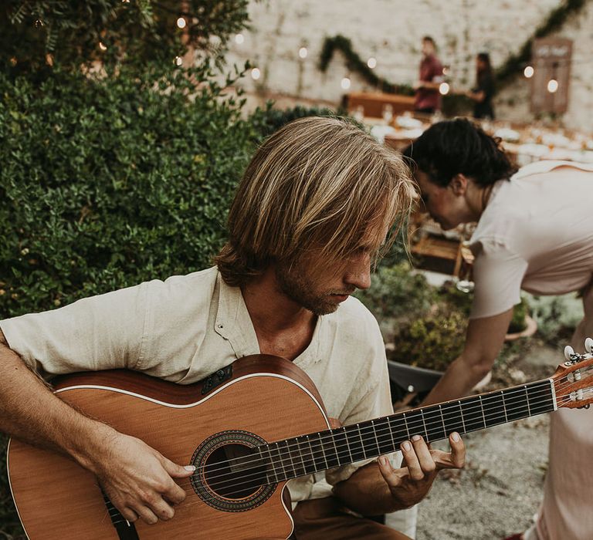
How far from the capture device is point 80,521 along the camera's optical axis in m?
1.79

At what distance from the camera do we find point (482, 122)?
1205 centimetres

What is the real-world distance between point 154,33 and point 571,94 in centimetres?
1458

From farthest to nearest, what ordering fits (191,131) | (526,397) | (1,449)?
(191,131) → (1,449) → (526,397)

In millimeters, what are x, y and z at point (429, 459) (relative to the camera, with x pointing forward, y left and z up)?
(1772, -391, -557)

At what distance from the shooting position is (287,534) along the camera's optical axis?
6.10 ft

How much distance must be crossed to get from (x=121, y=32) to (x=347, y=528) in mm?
3089

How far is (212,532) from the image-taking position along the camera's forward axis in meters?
1.85

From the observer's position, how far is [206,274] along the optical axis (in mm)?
2020

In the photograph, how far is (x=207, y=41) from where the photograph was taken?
4.31 m

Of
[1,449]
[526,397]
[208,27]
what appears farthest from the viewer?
[208,27]

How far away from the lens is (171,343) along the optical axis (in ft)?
6.08

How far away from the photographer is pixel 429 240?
7.58 metres

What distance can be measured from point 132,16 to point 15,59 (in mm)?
701

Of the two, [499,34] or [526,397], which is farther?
[499,34]

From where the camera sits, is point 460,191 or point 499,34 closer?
point 460,191

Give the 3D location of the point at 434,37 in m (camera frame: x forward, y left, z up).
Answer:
(16.59, -3.79, 6.40)

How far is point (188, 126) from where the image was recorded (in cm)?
297

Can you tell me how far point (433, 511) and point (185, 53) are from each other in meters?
3.14

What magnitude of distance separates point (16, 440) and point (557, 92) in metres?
11.0

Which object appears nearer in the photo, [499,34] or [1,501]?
[1,501]

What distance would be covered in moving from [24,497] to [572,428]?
2113 millimetres

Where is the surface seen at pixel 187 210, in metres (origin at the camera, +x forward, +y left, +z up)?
(2.67, 0.48, 0.26)
